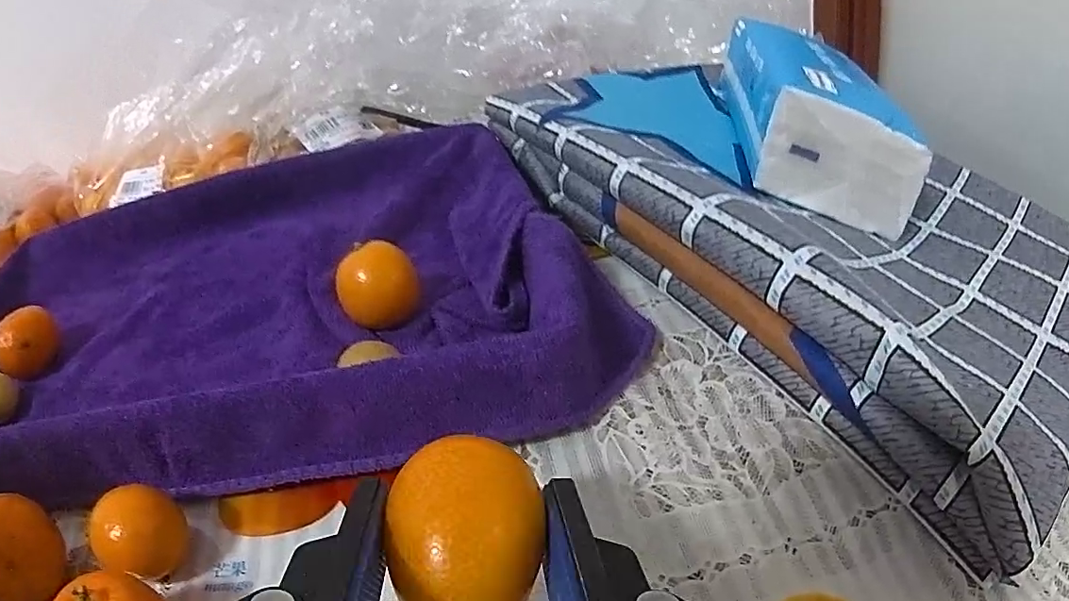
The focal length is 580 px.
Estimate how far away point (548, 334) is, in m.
0.169
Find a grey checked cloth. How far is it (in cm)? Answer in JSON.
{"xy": [960, 349], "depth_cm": 14.8}
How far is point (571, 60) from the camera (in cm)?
37.7
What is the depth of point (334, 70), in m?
0.392
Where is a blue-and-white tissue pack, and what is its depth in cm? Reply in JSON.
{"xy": [823, 137], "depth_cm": 21.0}
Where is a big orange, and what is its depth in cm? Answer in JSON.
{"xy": [466, 503], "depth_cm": 10.4}
